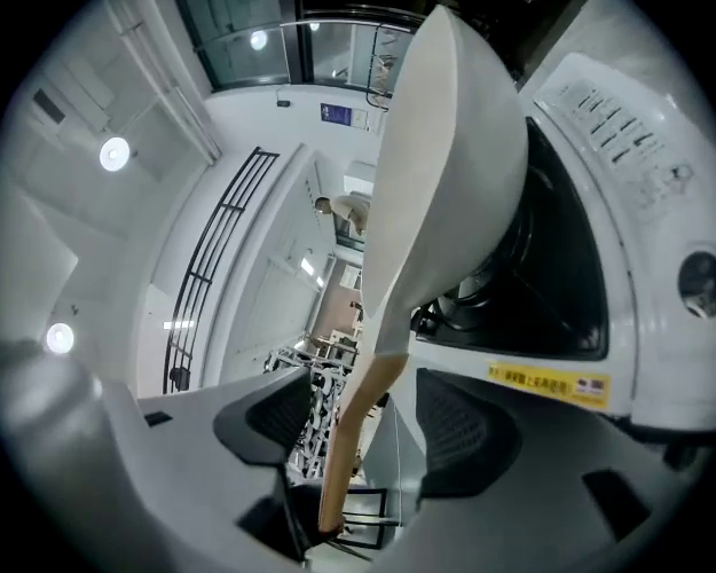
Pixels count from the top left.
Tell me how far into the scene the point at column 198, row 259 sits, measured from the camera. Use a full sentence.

The point at column 198, row 259 appears at a camera distance of 7.2 ft.

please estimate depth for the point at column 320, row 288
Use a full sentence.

Relative to the camera, the point at column 320, row 288 sits at a depth of 16.0 ft.

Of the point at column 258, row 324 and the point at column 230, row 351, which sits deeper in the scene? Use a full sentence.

Ranking the point at column 258, row 324 and the point at column 230, row 351 by depth, the farther comes out as the point at column 258, row 324.

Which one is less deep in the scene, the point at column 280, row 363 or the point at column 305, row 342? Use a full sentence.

Checking the point at column 280, row 363 against the point at column 305, row 342, the one with less depth is the point at column 280, row 363.

